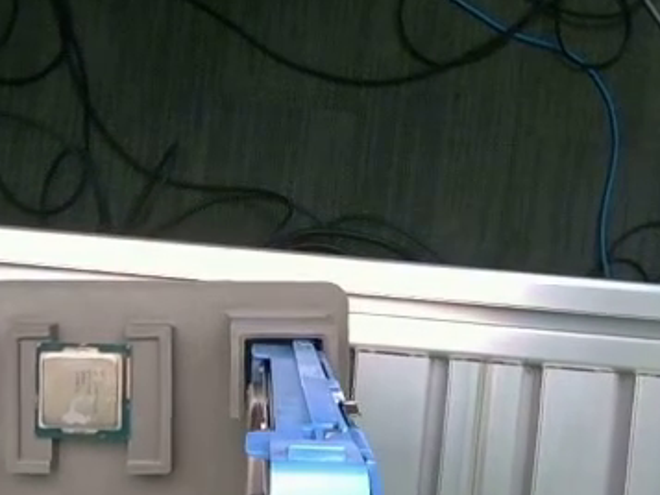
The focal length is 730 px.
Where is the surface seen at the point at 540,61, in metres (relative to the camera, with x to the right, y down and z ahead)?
(0.313, -0.278, 1.130)

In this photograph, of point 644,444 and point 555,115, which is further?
point 555,115

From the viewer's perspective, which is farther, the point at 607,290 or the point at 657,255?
the point at 657,255

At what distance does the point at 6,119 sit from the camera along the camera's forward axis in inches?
42.29

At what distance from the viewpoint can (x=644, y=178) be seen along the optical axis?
1144mm

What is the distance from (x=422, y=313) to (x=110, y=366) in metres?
0.13

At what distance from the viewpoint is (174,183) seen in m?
1.09

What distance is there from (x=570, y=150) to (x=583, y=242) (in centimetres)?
14.0

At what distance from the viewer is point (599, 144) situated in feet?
3.73

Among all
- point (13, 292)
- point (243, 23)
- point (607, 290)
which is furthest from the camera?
point (243, 23)

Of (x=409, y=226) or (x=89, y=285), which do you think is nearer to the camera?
(x=89, y=285)

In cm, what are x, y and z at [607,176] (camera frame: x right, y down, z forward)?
(41.4, -10.6, 113.9)

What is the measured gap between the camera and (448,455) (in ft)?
1.00

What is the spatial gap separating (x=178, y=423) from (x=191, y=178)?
83.6 centimetres

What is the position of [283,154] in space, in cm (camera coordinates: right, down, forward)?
(-7.1, -14.0, 110.2)

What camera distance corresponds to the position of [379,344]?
30.4cm

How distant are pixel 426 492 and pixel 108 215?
876 mm

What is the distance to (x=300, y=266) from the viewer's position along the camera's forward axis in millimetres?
301

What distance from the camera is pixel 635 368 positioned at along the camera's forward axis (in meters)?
0.31

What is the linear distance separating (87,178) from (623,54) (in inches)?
32.55

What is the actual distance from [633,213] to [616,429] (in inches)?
35.62

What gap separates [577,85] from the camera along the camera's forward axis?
113.4cm

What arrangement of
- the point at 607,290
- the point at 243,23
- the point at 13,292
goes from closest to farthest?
1. the point at 13,292
2. the point at 607,290
3. the point at 243,23
